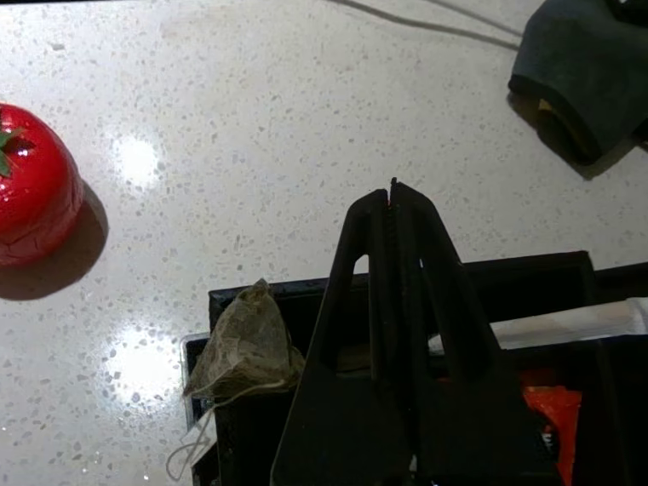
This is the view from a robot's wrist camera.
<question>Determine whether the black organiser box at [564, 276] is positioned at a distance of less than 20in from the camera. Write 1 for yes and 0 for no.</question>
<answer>1</answer>
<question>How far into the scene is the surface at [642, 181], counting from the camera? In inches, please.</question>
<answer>Roughly 14.8in from the viewpoint.</answer>
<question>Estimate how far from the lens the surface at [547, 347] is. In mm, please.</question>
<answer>The surface at [547, 347] sits about 229mm away.</answer>
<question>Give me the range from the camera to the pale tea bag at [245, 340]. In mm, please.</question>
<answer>Roughly 188mm from the viewpoint.</answer>
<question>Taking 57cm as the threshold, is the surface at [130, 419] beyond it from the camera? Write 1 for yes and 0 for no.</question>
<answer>0</answer>
